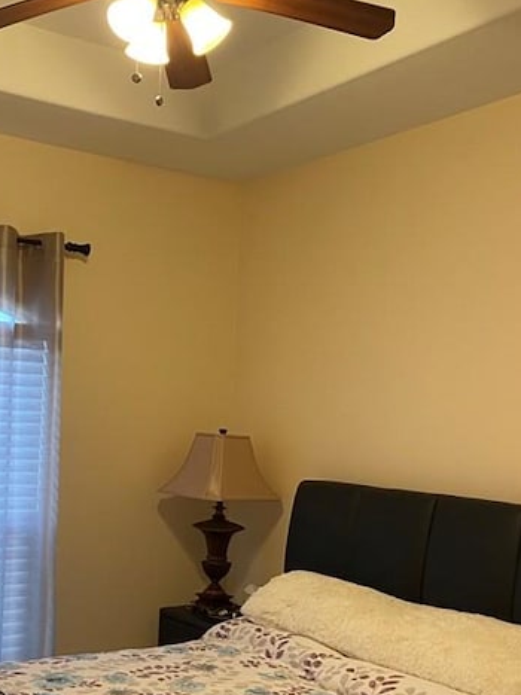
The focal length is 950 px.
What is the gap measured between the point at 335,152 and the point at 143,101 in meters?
0.88

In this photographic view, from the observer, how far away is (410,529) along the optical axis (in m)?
3.40

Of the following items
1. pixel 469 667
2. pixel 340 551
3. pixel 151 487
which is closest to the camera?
pixel 469 667

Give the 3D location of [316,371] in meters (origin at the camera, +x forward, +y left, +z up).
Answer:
(4.20, -0.24, -0.11)

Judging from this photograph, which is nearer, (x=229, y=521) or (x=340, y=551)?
(x=340, y=551)

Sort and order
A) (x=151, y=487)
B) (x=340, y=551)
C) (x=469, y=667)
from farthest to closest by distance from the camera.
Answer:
(x=151, y=487), (x=340, y=551), (x=469, y=667)

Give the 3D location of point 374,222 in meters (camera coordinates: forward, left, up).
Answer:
(3.97, -0.47, 0.52)

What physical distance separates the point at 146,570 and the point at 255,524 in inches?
21.4

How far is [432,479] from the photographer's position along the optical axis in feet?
11.8

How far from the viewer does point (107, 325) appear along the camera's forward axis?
4.28 m

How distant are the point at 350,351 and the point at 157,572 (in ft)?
4.49

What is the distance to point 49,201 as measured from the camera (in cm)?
411

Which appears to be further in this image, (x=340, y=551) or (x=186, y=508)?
(x=186, y=508)

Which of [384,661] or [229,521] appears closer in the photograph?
[384,661]

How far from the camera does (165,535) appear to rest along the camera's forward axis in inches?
173

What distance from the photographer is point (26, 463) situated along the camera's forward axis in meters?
3.87

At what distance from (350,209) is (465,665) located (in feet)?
6.76

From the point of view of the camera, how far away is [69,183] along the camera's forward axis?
417 cm

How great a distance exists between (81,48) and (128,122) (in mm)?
336

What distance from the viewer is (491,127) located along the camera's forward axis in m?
3.50

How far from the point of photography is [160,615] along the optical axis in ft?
14.0

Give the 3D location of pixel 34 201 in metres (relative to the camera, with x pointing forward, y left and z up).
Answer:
(4.07, 0.97, 0.63)

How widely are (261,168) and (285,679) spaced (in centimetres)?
242
